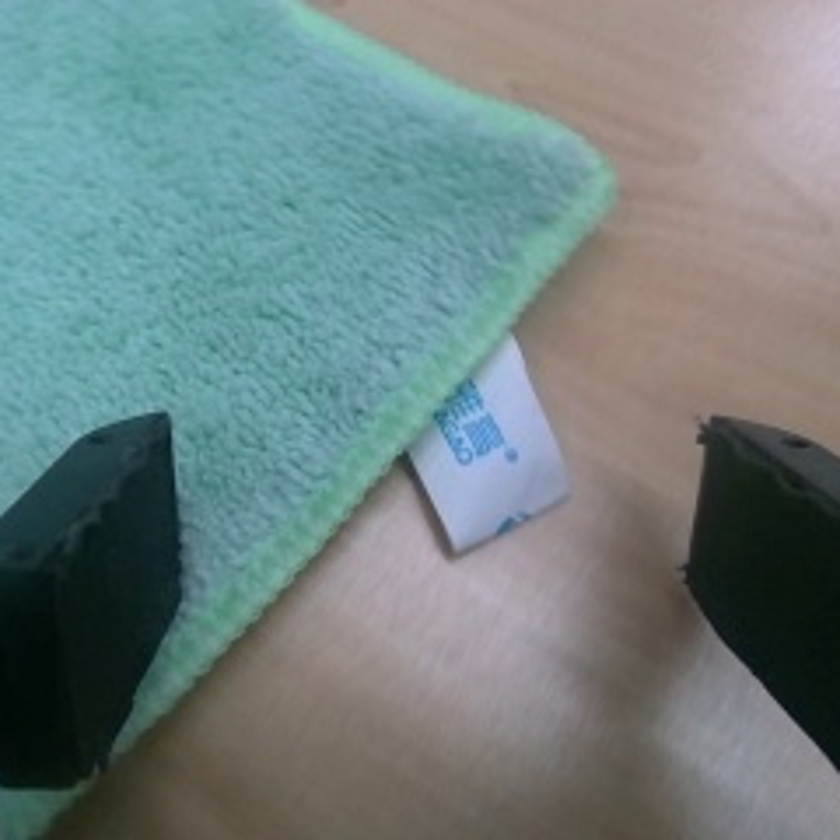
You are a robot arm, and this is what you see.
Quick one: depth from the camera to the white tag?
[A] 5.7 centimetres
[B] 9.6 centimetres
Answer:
B
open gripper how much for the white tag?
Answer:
1.7 centimetres.
